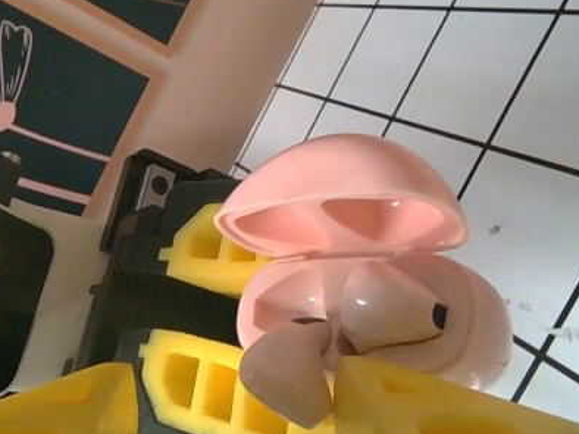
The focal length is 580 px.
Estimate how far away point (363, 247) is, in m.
0.10
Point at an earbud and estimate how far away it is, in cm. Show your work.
Location: (281, 368)
Endpoints: (285, 324), (285, 417)
Span in the image = 417 - 324 = 93 px
True span ≈ 1.4 cm
Distance = focal length * true span / span in the image = 580 * 1.4 / 93 = 8.7 cm
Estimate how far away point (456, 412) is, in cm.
6.9
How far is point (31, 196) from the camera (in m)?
0.67
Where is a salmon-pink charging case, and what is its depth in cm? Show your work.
Location: (349, 212)
Endpoints: (220, 231), (467, 268)
Span in the image = sqrt((467 - 220)^2 + (268 - 231)^2) = 250 px
True span ≈ 4.6 cm
Distance = focal length * true span / span in the image = 580 * 4.6 / 250 = 10.7 cm
